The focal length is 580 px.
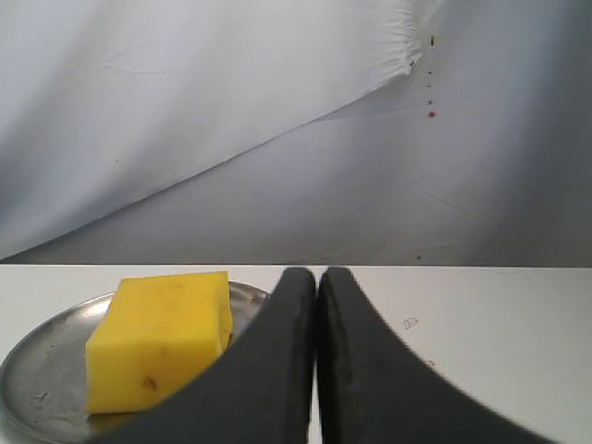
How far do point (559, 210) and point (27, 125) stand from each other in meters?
0.787

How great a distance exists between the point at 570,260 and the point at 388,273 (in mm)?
374

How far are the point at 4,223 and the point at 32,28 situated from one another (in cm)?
30.4

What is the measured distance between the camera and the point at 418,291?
65.9 cm

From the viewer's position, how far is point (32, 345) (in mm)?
569

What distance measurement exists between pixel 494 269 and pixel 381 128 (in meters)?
0.255

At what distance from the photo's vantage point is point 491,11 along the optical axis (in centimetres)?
74.9

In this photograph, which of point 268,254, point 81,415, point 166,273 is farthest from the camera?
point 268,254

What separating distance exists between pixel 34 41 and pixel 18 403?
0.496 metres

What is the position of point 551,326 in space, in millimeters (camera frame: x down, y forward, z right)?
(104, 586, 254)

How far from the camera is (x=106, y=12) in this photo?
0.757 meters

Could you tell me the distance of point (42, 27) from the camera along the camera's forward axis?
2.517ft

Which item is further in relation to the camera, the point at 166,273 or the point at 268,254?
the point at 268,254

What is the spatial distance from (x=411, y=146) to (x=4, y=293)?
560mm

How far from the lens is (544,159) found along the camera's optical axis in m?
0.837

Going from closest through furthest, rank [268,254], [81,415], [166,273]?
[81,415] → [166,273] → [268,254]

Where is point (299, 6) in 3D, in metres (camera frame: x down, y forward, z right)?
(-0.284, 0.747, 0.005)

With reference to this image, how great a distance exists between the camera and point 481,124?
32.28 inches

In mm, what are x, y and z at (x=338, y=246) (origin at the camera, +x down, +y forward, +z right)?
(39, 918, 67)

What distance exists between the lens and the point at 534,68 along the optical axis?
2.561ft

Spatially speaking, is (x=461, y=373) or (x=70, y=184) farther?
(x=70, y=184)

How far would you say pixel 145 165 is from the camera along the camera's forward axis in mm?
856

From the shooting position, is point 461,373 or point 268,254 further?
point 268,254
